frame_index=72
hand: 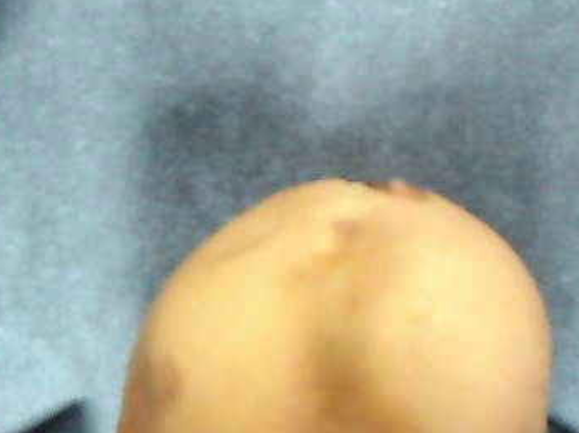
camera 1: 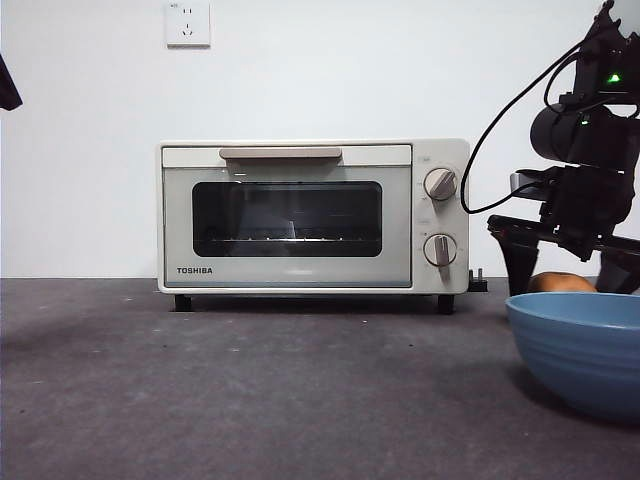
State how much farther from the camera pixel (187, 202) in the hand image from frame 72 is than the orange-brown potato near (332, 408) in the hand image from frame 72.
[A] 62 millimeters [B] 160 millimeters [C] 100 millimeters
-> A
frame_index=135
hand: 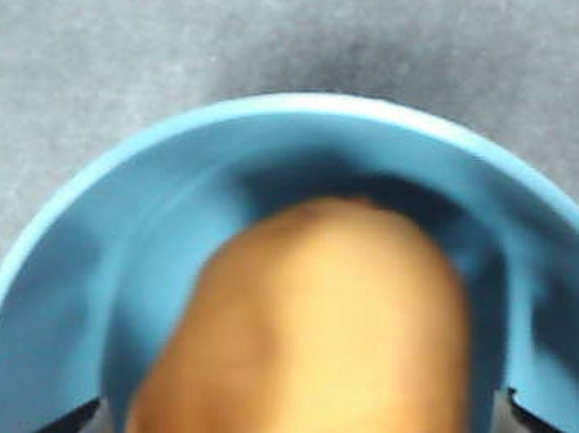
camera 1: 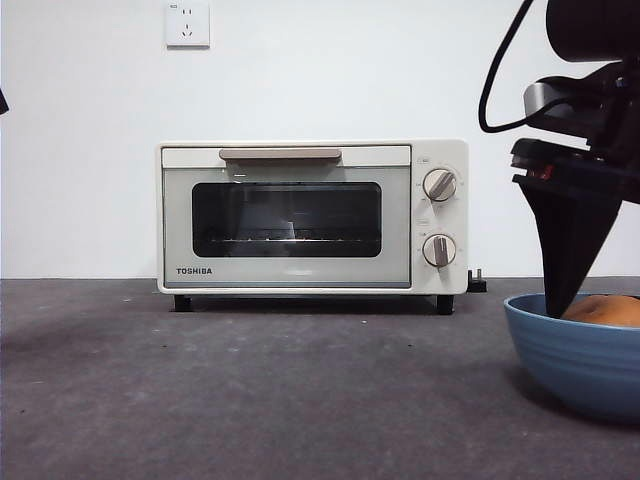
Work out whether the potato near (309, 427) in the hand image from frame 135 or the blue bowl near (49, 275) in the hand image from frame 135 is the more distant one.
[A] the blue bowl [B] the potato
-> A
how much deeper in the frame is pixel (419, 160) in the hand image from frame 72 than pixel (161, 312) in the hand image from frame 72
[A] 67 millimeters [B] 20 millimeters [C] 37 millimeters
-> C
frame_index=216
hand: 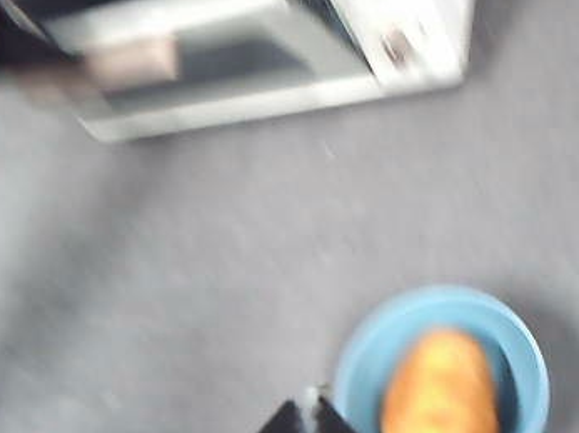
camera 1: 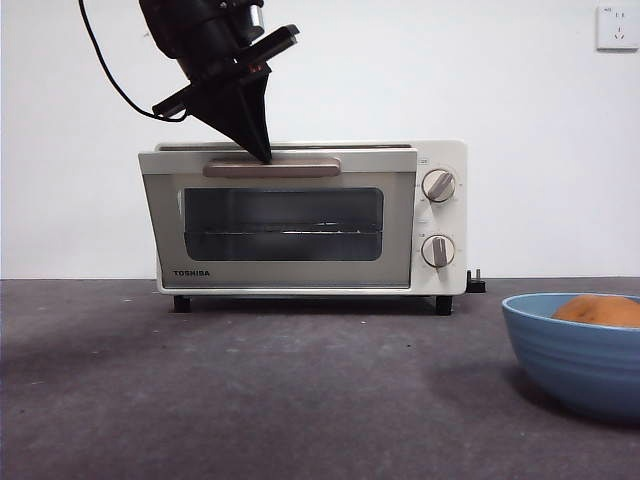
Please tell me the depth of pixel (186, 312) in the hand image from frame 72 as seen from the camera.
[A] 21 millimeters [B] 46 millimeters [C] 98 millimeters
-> C
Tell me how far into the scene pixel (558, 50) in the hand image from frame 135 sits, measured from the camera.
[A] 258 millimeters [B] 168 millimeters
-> B
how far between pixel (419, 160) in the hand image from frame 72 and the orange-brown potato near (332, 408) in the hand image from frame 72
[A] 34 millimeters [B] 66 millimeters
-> B
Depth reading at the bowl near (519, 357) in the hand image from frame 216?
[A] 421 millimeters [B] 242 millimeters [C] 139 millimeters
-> A
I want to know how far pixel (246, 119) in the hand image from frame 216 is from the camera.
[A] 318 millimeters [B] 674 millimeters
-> B
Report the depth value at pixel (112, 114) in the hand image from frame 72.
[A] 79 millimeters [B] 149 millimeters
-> B
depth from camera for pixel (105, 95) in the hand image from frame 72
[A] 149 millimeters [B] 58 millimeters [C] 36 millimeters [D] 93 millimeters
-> A
